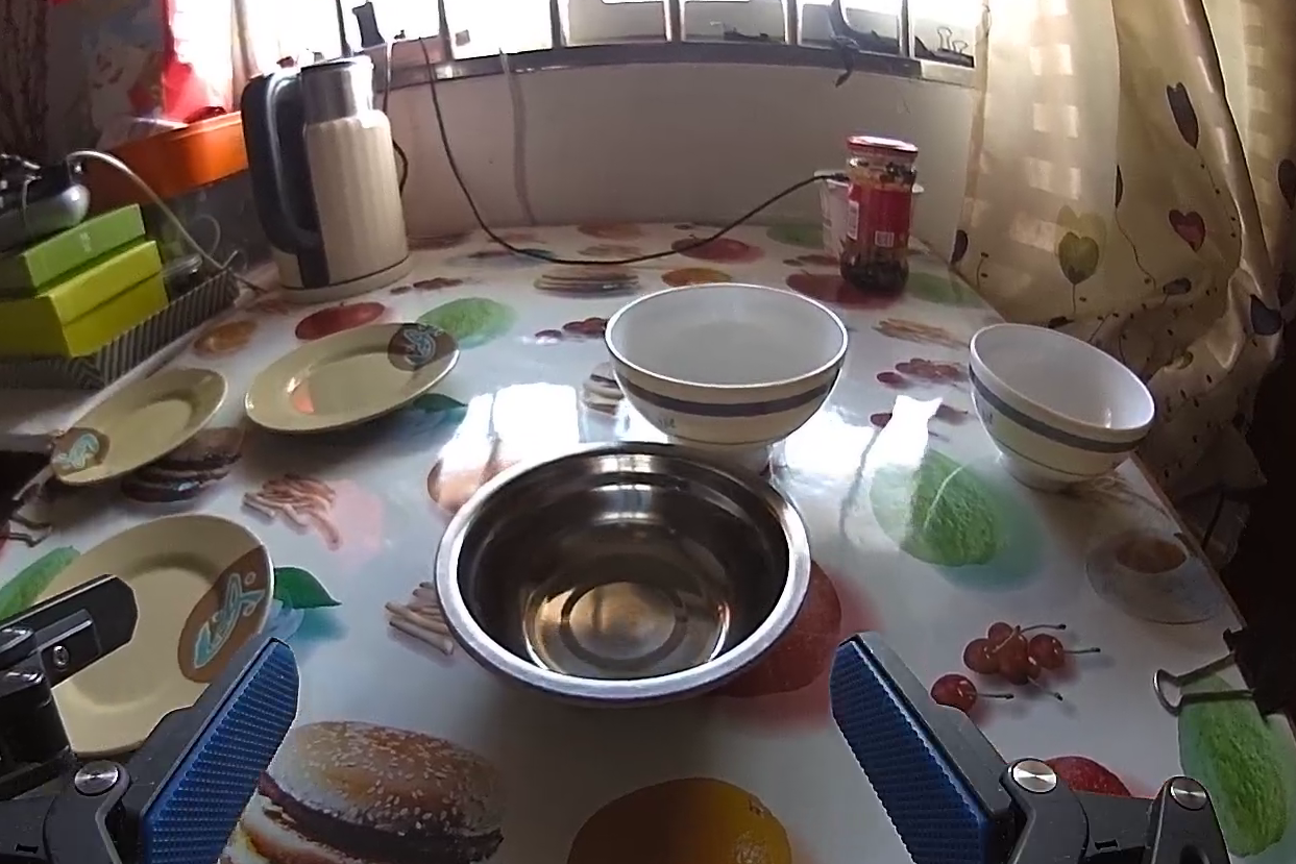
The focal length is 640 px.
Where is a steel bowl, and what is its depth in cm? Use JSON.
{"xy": [625, 574], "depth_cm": 25.5}
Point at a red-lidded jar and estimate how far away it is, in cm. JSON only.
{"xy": [880, 215], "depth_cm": 47.1}
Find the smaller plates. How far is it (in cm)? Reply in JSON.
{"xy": [140, 423], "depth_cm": 39.9}
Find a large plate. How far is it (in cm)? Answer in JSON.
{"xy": [155, 621], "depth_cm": 24.4}
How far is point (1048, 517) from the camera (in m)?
0.250
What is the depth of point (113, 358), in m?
0.499
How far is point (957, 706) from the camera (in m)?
0.181
